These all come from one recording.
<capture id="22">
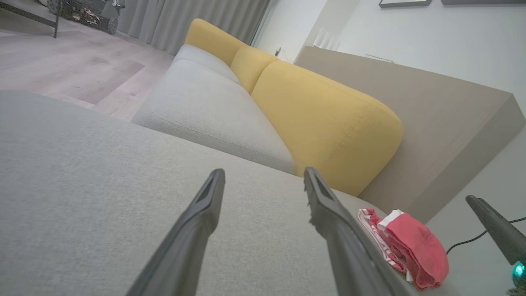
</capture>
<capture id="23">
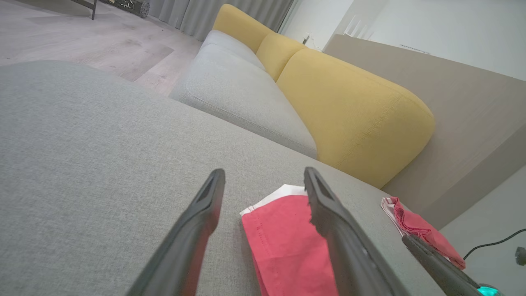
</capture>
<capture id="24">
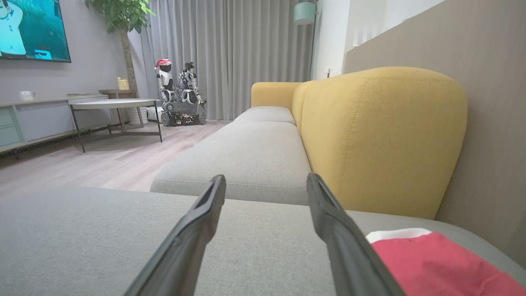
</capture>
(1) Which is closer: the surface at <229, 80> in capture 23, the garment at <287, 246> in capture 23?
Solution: garment at <287, 246> in capture 23
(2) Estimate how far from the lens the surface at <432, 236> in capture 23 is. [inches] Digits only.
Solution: 15.8
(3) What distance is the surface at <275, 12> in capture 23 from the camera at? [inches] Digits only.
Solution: 127.3
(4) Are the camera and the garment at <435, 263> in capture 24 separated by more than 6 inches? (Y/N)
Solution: Y
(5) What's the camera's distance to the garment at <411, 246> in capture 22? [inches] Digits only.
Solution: 14.8
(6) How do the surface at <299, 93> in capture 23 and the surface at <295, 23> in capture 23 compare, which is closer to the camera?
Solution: surface at <299, 93> in capture 23
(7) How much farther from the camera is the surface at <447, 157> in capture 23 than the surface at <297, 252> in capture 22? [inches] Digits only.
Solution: 16.3
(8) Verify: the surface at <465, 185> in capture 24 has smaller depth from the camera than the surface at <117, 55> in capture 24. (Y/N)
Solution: Y
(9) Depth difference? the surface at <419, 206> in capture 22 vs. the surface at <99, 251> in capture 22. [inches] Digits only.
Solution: 22.6
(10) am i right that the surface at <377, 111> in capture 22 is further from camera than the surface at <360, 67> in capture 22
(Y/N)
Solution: N
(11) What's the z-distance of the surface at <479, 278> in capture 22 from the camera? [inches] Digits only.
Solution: 25.5
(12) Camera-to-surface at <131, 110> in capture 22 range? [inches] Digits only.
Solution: 45.4
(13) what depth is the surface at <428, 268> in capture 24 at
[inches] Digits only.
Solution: 7.7
